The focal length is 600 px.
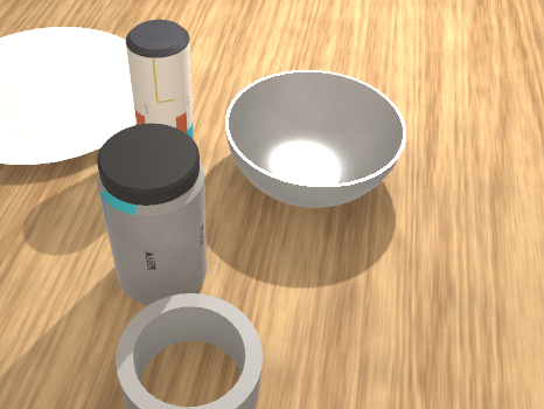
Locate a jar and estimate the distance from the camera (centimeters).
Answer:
(154,210), 39.1 centimeters

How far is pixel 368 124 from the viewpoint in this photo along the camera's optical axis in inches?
23.40

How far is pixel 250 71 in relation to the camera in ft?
2.297

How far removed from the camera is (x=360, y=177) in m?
0.576

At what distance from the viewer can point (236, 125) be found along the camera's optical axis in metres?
0.568

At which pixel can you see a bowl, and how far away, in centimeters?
(314, 137), 61.5 centimeters

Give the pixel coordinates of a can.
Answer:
[161,74]

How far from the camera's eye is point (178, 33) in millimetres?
502

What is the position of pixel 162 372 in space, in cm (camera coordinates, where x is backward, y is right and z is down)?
(-43.7, -8.1, 12.5)

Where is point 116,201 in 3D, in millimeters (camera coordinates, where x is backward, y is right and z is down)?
(-393, -104, -2)

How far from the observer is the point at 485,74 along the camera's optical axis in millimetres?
719

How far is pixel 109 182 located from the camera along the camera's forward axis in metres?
0.383

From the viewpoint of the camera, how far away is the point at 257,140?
1.949 ft
